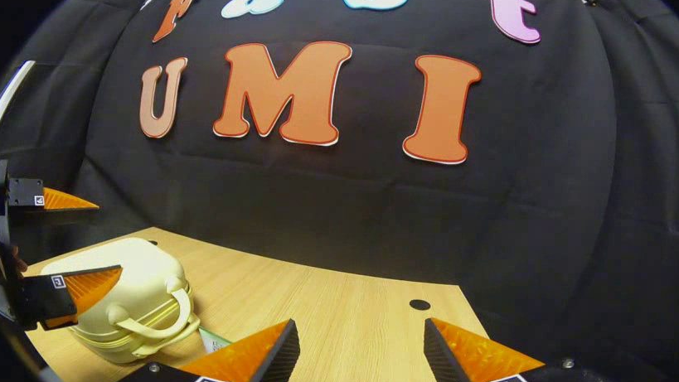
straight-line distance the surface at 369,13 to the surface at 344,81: 23.7 cm
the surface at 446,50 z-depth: 52.5 cm
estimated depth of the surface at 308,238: 70.7 cm
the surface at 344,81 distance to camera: 58.8 cm
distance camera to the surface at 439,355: 10.0 cm
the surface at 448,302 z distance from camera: 57.5 cm
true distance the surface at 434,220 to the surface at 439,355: 56.1 cm
